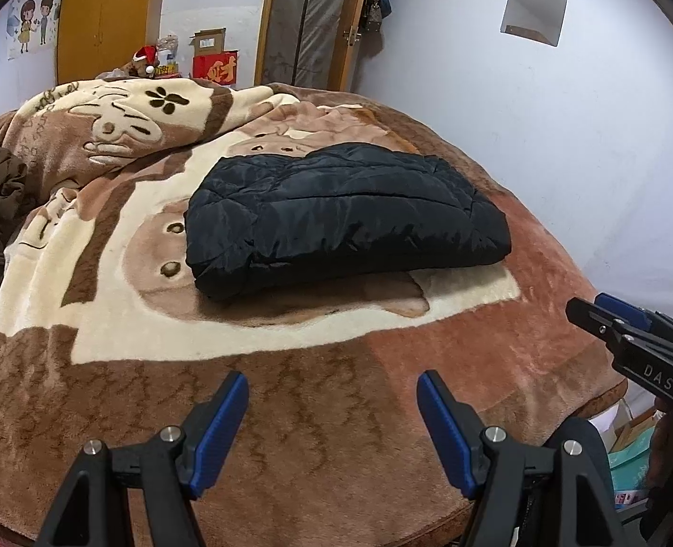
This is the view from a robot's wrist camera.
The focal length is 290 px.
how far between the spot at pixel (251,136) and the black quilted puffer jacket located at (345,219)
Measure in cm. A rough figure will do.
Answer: 59 cm
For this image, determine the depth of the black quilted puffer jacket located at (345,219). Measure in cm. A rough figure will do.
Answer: 34 cm
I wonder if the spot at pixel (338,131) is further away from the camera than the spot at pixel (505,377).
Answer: Yes
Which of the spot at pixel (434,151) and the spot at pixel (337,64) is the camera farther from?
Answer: The spot at pixel (337,64)
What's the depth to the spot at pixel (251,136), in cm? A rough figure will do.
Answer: 76 cm
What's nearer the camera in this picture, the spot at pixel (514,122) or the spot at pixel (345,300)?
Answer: The spot at pixel (345,300)
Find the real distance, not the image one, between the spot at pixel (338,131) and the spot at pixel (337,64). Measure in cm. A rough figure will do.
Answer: 216 cm
